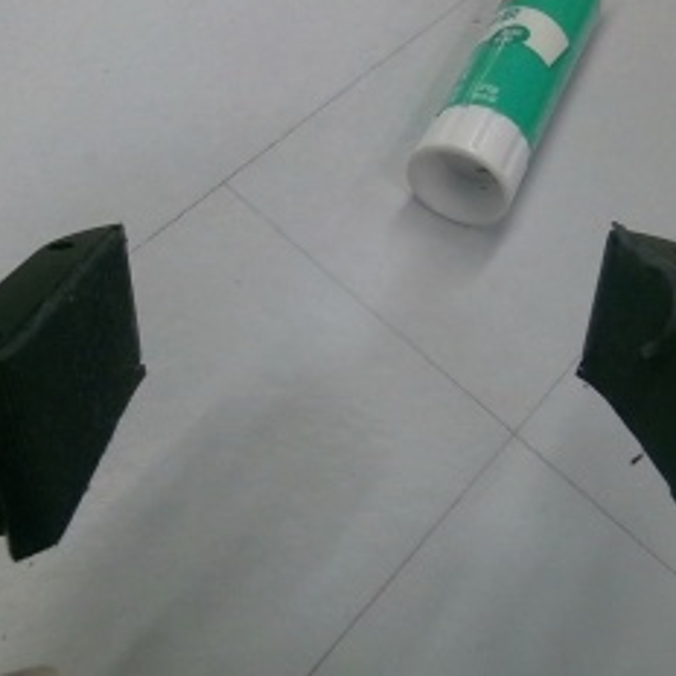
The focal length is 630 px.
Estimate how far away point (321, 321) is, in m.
0.146
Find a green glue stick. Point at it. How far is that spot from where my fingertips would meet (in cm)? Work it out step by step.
Where the fingertips would meet: pixel (348, 299), depth ≈ 10.8 cm
Green glue stick: pixel (482, 141), depth ≈ 13.8 cm
Forward = object depth − fingertip depth = 13.8 − 10.8 = 3.0 cm
Right of the fingertips ≈ 3.1 cm
Down from the fingertips ≈ -3.6 cm
Total distance = √(forward² + right² + down²) = √(3.0² + 3.1² + (-3.6)²) = 5.6 cm
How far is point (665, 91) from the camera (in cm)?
17.7
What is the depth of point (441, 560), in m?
0.125
